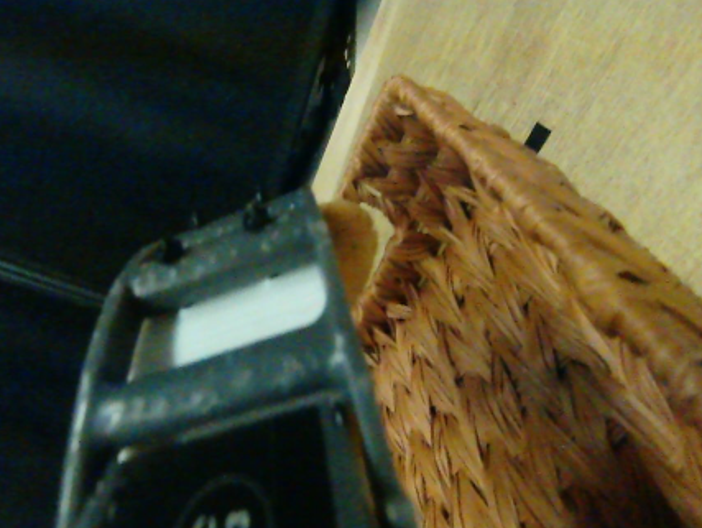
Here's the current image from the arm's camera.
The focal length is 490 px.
**Measure the straight-line distance from the surface at (397, 63) to the surface at (171, 58).**
22.9 cm

**between the surface at (382, 10) and the surface at (530, 97) which is further from camera**
the surface at (382, 10)

**Guess how far the surface at (443, 78) is from the lens.**
32.0 cm

